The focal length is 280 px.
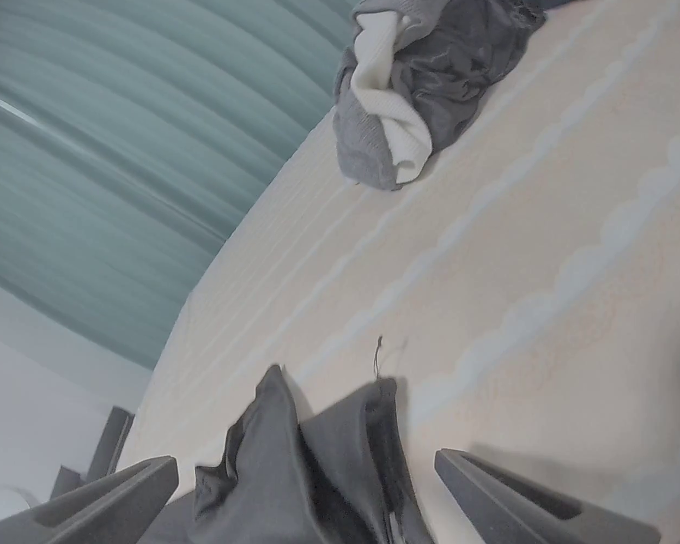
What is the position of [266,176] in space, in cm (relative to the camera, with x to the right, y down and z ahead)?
(-38.2, -52.1, 147.6)

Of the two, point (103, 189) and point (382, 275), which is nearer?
point (382, 275)

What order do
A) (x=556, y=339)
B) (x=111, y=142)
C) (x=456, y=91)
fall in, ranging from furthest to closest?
(x=111, y=142), (x=456, y=91), (x=556, y=339)

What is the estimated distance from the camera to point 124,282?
62.77 inches

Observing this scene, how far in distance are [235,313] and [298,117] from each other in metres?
1.24

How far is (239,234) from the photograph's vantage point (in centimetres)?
102.1

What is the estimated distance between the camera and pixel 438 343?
0.14 metres

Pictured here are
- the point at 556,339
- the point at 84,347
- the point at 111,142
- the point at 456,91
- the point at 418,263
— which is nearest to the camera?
the point at 556,339

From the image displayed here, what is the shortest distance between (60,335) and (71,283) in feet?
1.90

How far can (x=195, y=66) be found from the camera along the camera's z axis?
3.661ft

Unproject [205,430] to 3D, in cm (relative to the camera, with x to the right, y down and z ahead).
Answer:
(-16.9, 19.9, 29.4)

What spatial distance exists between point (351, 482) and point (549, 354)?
100 mm

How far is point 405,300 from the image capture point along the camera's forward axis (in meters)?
0.17

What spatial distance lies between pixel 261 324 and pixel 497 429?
0.29m

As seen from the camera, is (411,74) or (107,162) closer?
(411,74)

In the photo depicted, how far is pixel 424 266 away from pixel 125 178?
5.763 ft

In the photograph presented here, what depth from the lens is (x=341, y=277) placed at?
246mm

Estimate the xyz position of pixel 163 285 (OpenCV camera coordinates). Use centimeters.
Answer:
(-117.5, 6.0, 166.8)

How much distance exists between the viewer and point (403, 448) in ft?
0.38

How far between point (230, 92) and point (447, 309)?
1521 millimetres

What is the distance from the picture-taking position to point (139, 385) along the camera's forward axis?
1912 millimetres

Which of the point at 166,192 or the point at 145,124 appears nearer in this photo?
the point at 145,124

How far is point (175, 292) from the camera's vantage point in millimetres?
1713
